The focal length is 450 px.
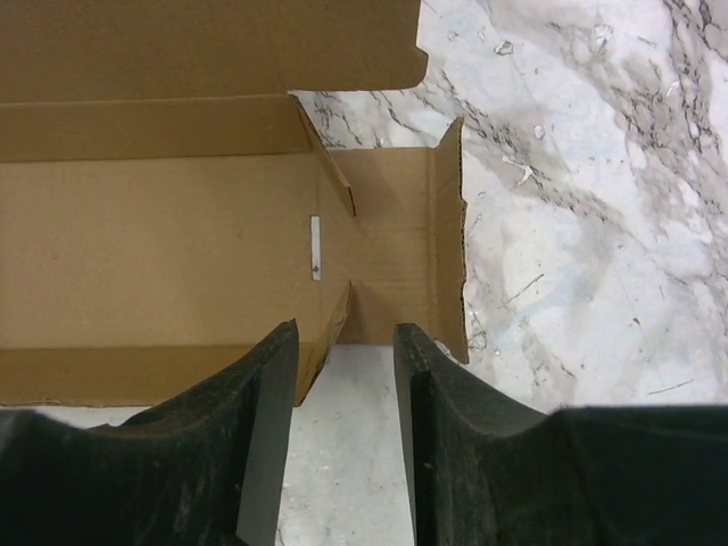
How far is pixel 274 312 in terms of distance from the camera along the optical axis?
209 millimetres

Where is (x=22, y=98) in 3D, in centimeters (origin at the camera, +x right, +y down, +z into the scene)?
(-11.9, -6.1, 15.3)

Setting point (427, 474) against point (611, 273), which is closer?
point (427, 474)

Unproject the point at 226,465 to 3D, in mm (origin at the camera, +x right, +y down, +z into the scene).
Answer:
(-22, 30, 70)

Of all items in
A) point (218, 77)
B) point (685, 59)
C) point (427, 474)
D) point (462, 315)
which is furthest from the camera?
point (685, 59)

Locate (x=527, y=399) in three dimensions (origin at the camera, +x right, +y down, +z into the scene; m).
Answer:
(0.076, 0.059, 0.211)

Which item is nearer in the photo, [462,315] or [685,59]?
[462,315]

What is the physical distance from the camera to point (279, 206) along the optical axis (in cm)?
20.7

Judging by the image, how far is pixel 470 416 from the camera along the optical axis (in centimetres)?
7.2

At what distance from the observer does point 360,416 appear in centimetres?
21.3

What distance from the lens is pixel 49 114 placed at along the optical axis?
0.16 m

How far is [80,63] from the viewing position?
0.440ft

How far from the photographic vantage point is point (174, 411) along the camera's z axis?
0.250 feet

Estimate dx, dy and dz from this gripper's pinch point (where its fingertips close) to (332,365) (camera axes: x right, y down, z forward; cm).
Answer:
(-0.9, 2.5, 6.3)

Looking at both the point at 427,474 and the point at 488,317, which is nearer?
the point at 427,474

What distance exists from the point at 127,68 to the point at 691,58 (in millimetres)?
236

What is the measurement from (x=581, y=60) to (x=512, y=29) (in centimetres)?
3.5

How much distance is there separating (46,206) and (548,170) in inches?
9.35

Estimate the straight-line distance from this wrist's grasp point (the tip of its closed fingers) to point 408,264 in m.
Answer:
0.07

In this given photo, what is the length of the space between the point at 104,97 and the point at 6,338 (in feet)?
0.45

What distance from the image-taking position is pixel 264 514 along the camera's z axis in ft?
0.31

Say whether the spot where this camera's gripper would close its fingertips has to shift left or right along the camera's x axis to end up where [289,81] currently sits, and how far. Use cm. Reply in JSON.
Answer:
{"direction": "left", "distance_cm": 1.8}

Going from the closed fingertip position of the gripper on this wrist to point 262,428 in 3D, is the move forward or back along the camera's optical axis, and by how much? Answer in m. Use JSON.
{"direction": "back", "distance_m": 0.057}

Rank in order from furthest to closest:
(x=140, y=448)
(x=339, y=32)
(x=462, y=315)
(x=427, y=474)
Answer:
(x=462, y=315) > (x=339, y=32) > (x=427, y=474) > (x=140, y=448)

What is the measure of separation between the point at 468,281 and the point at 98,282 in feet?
0.57

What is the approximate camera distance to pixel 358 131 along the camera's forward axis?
20.8 cm
